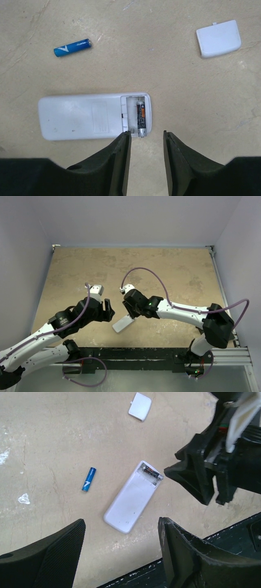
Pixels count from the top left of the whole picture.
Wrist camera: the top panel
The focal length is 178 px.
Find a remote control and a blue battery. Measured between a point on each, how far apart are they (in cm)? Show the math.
Remote control: at (83, 117), depth ≈ 20.7 cm
Blue battery: at (72, 47), depth ≈ 20.3 cm
Gap in the image plane ≈ 8.1 cm
Depth gap = 20.7 - 20.3 = 0.4 cm
Distance = √(gap in the image plane² + depth gap²) = √(8.1² + 0.4²) = 8.1 cm
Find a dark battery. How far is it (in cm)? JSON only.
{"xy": [140, 118], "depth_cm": 20.8}
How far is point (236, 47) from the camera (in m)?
0.21
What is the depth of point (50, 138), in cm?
21.1
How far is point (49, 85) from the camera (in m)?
0.22
